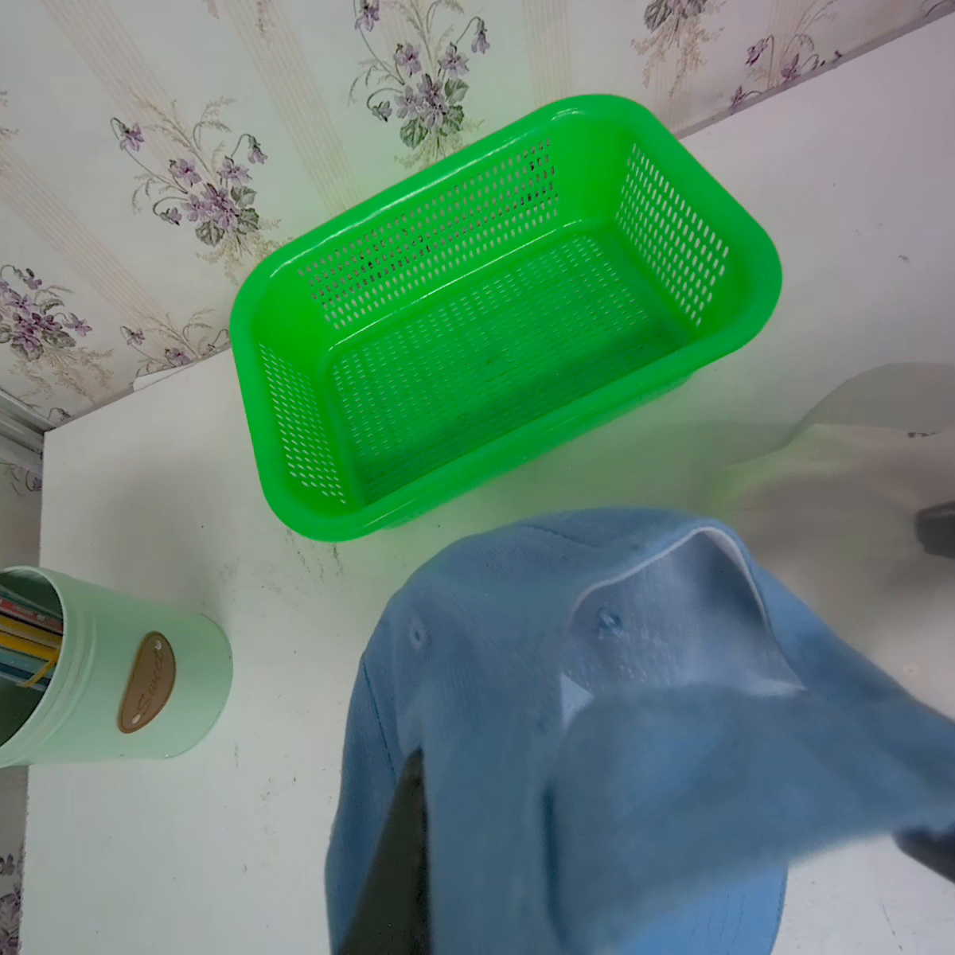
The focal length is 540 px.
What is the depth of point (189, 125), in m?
0.438
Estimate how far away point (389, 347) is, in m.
0.515
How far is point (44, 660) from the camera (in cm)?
32.9
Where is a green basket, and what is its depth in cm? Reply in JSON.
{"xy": [529, 286], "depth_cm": 50.1}
